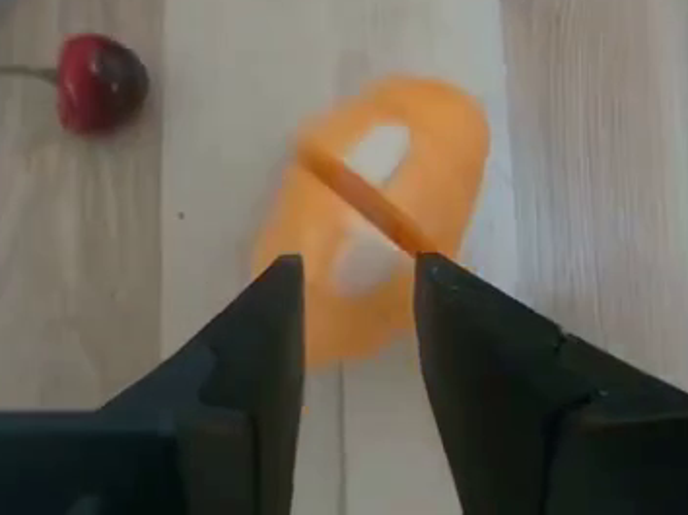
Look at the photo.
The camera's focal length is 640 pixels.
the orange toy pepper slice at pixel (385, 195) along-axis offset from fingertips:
1.5 cm
